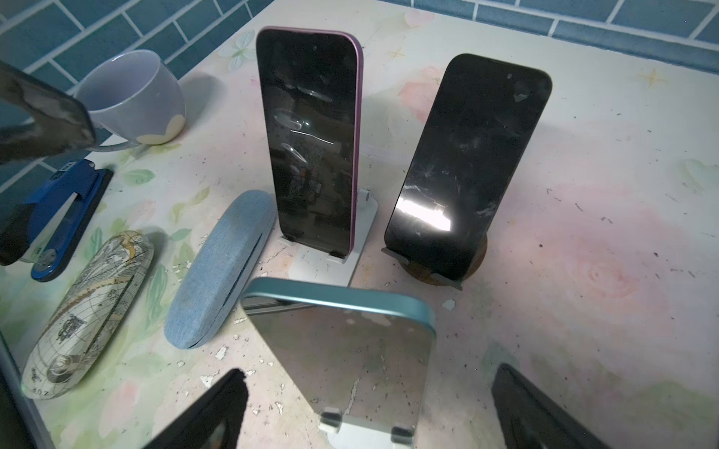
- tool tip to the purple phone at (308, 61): 16 centimetres
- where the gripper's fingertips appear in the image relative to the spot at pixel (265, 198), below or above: Below
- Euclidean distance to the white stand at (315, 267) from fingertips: 18 centimetres
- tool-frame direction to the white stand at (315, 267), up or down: Down
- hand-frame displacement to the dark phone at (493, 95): Right 9 centimetres, up 9 centimetres, forward 14 centimetres
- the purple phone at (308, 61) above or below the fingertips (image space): Above
